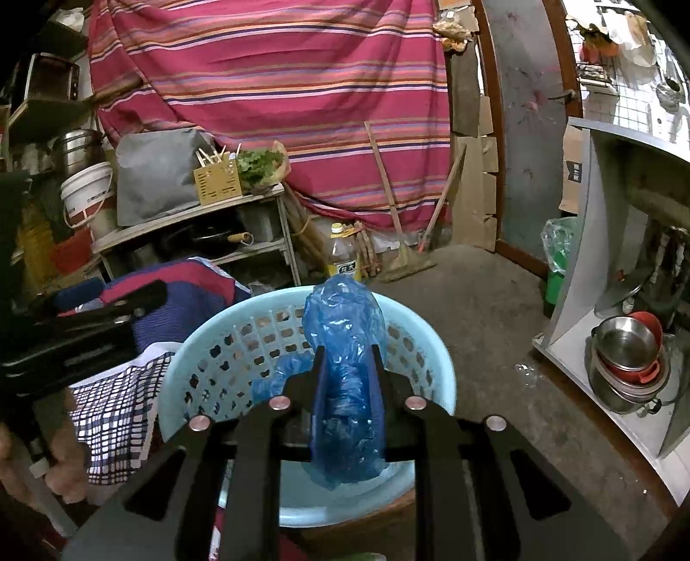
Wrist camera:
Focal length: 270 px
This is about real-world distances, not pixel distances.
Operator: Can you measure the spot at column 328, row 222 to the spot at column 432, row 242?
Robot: 0.657 metres.
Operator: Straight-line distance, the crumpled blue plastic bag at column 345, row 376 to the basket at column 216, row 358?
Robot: 0.204 metres.
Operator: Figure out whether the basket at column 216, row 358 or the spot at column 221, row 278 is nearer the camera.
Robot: The basket at column 216, row 358.
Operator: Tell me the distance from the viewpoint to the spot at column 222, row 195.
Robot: 0.792 metres.
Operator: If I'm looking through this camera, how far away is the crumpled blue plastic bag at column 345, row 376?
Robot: 0.122 metres.
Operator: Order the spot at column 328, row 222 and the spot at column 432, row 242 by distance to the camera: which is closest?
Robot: The spot at column 328, row 222.
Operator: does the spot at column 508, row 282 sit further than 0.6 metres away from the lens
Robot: Yes.
